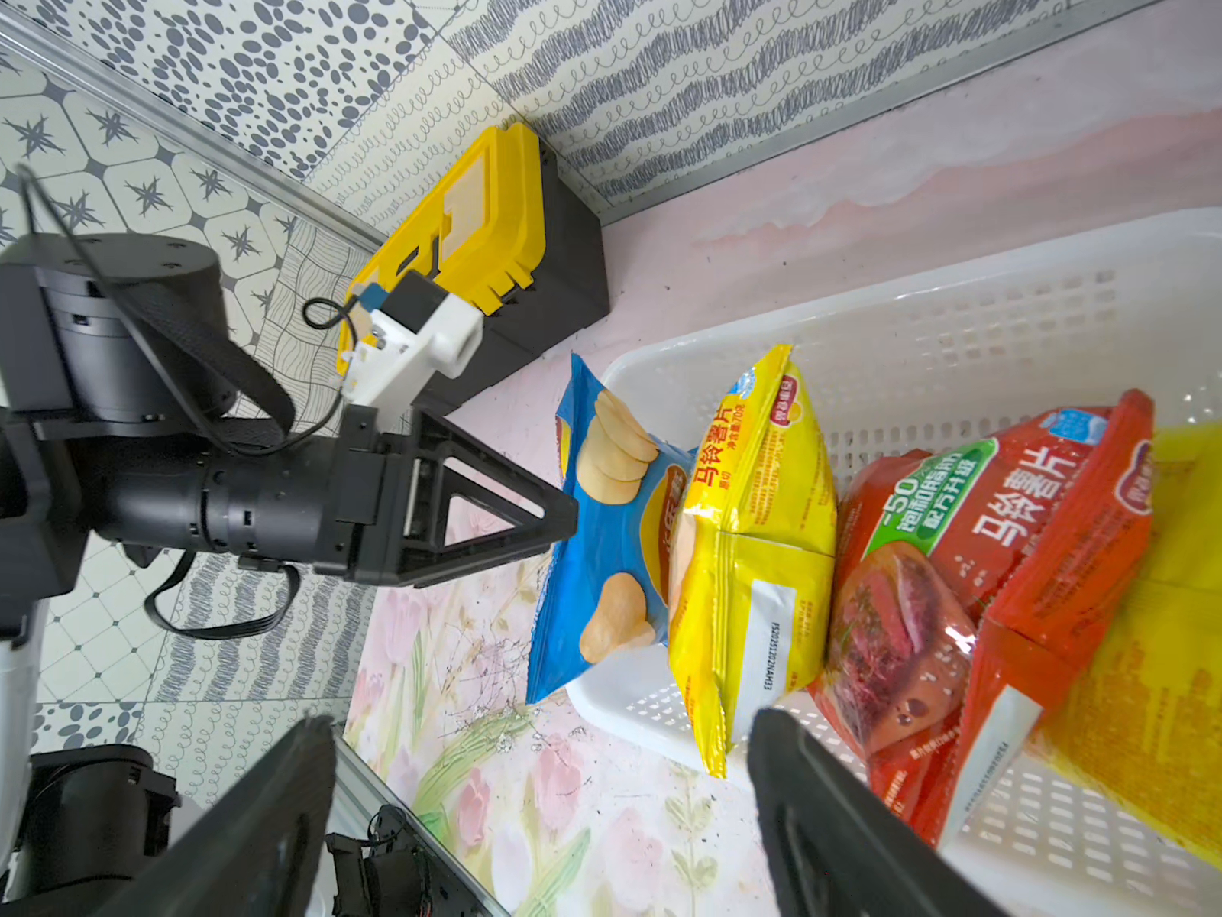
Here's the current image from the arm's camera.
The yellow bag at 759,513: how wide? I need it in centimeters. Roughly is fine.
=> 7 centimeters
Which lies at a shorter distance from the camera: the yellow bag at 759,513 or the red bag at 994,539?
=> the red bag
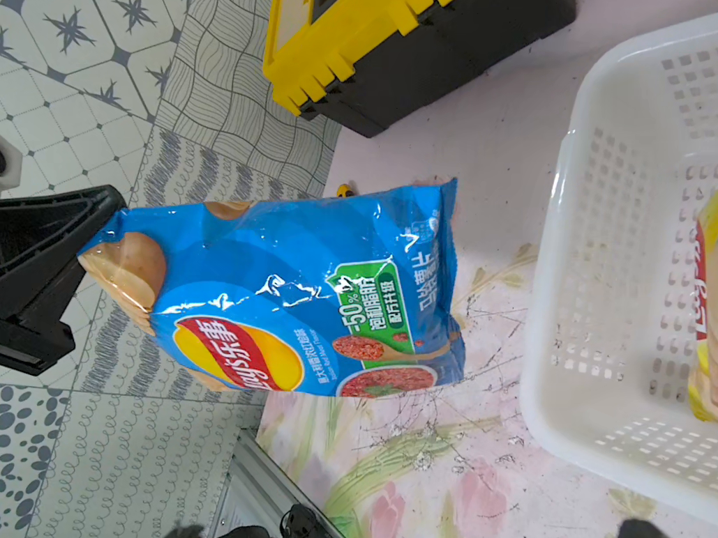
The blue chip bag at 287,295: how wide? I need it in centimeters. Roughly is fine.
=> 10 centimeters
Which lies at a shorter distance from the camera: the blue chip bag at 287,295 or the white basket at 692,92?
=> the blue chip bag
